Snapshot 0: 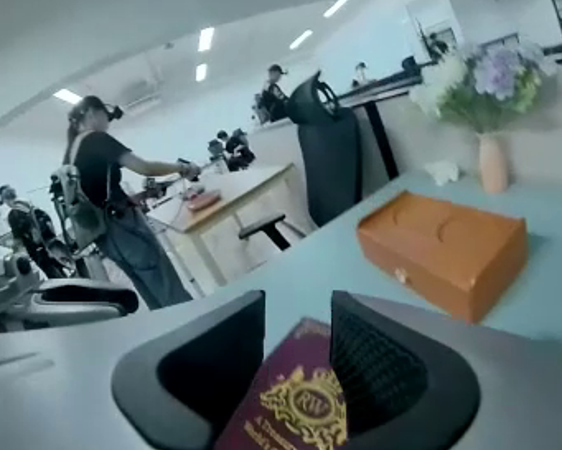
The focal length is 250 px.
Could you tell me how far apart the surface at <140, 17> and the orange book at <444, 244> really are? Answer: 2.611 m.
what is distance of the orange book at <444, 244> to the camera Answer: 0.314 m.
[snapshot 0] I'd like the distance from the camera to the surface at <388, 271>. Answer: 0.407 m.
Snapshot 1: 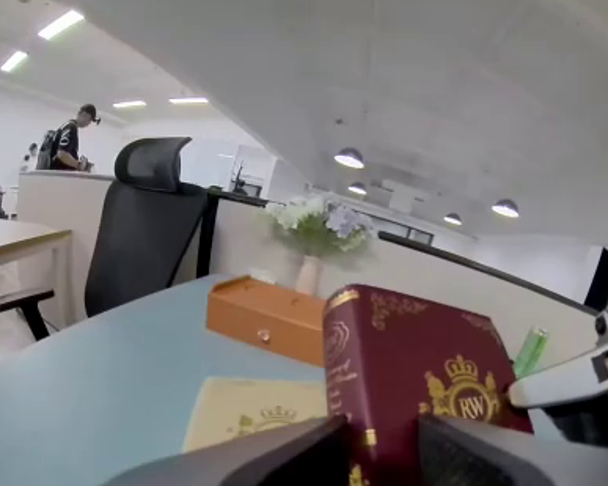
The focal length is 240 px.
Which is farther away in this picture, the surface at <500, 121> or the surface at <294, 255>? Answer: The surface at <500, 121>.
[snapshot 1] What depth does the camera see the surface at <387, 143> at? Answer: 4.897 m.
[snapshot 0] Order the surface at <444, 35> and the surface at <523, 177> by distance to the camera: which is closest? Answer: The surface at <523, 177>.
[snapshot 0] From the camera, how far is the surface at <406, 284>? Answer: 0.369 m.
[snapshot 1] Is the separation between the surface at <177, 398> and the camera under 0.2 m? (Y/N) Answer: N.
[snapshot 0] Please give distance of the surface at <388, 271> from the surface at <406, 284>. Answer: 0.044 m.
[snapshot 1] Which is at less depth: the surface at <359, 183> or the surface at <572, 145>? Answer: The surface at <572, 145>.
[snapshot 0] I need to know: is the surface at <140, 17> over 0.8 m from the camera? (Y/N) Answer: Y.
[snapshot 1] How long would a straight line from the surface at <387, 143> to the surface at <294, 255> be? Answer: 5.008 m.
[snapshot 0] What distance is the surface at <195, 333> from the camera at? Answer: 0.069 m.
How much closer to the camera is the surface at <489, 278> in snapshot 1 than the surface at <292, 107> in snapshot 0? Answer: 0.299 m.
